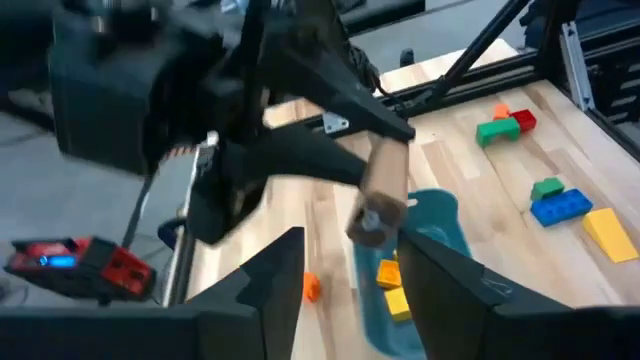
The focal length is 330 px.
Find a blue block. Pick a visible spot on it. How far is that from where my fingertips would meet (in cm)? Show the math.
Where the fingertips would meet: at (352, 240), depth ≈ 11.0 cm
Blue block: at (554, 209), depth ≈ 44.2 cm
Ahead = object depth − fingertip depth = 44.2 − 11.0 = 33.2 cm
Right of the fingertips ≈ 30.9 cm
Down from the fingertips ≈ 1.7 cm
Total distance = √(ahead² + right² + down²) = √(33.2² + 30.9² + 1.7²) = 45.4 cm
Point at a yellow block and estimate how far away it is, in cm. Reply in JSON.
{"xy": [601, 223], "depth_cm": 41.1}
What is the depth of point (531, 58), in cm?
63.8
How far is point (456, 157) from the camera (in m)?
0.567
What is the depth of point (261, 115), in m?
0.176
